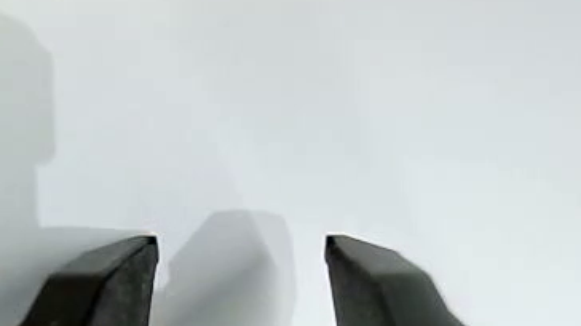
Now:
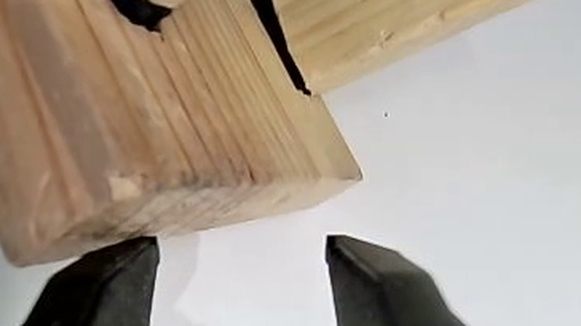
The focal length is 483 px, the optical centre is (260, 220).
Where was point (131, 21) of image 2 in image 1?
out of view
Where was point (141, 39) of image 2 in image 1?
out of view
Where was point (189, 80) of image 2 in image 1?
out of view
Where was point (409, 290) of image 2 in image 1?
on the gripper
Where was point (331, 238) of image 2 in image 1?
on the gripper
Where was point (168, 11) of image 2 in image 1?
out of view
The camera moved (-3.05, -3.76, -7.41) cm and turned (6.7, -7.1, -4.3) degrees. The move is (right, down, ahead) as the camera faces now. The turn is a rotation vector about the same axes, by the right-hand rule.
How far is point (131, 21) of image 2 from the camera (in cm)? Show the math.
Same point in image 1: out of view, so can't triangulate
Depth: about 8.4 cm
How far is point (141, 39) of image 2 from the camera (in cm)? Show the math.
Same point in image 1: out of view, so can't triangulate
Depth: about 8.5 cm
